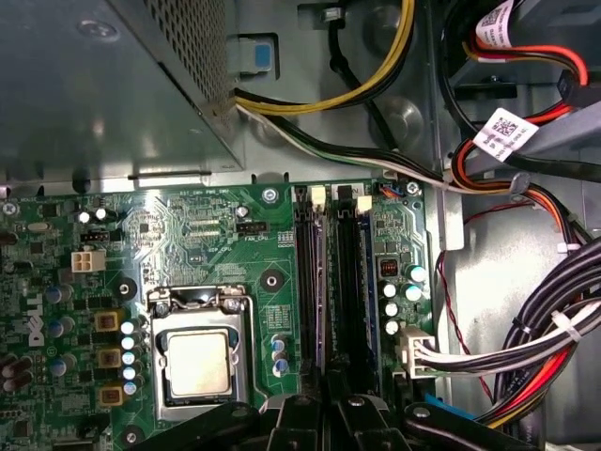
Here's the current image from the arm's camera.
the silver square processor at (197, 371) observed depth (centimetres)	18
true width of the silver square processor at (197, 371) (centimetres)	3
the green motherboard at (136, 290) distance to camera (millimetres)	188
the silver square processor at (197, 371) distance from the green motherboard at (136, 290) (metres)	0.05
